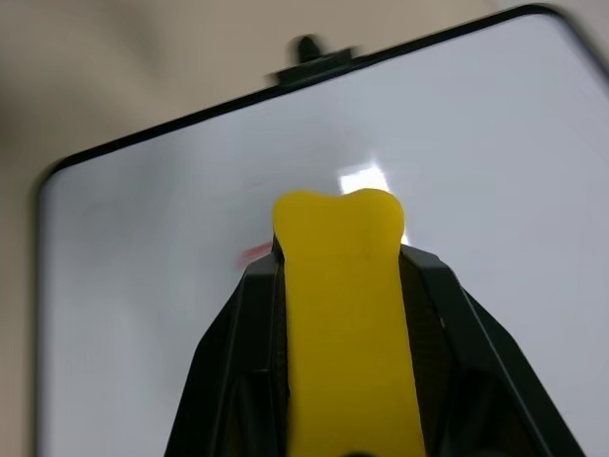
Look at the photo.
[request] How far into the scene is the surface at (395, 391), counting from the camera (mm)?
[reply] 77 millimeters
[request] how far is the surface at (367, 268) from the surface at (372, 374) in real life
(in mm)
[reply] 24 millimeters
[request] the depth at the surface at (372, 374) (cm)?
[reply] 7.8 centimeters
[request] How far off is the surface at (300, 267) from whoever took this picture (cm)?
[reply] 9.0 centimeters
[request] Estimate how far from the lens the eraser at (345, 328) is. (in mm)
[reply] 83 millimeters
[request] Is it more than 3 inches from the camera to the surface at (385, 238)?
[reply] Yes
